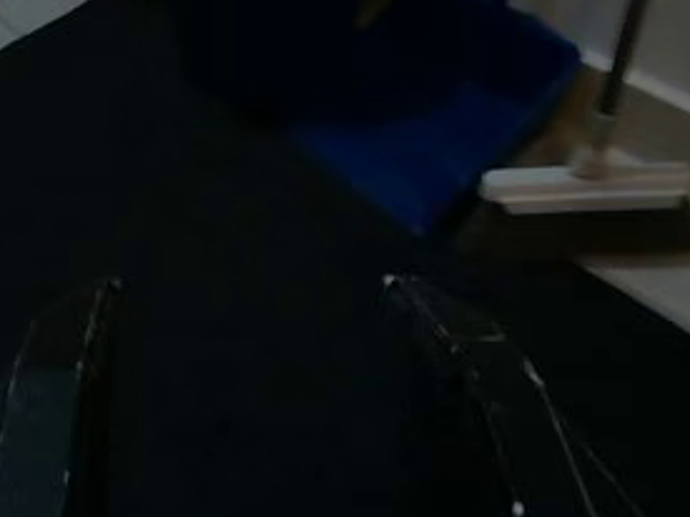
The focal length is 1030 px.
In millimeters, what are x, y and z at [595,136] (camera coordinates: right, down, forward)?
(233, -116, 1001)

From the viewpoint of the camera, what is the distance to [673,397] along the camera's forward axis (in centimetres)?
96.3

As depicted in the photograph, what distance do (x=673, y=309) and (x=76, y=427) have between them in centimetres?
100.5

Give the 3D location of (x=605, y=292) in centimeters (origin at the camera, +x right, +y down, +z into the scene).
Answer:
(24.9, 3.1, 104.1)

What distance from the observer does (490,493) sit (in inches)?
3.16

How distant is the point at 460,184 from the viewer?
1087 mm

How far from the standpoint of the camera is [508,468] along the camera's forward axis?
0.080 m

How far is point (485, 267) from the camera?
1.067 metres

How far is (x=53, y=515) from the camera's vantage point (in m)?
0.071

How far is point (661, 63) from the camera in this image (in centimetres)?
106.9

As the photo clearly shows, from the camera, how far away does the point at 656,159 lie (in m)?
1.136

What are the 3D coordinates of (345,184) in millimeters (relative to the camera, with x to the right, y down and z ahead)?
(-3, -84, 1152)

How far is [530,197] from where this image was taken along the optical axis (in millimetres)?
1037
